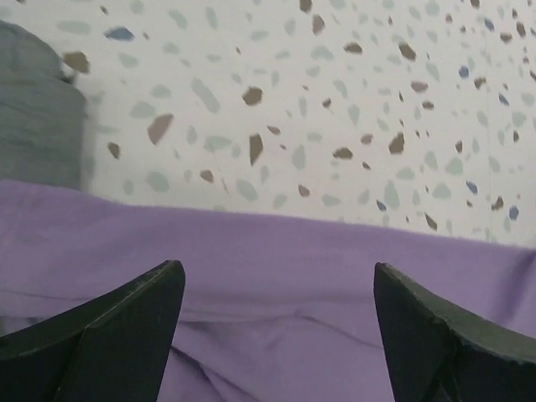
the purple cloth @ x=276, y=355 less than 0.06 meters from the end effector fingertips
No.
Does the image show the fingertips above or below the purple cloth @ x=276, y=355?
Above.
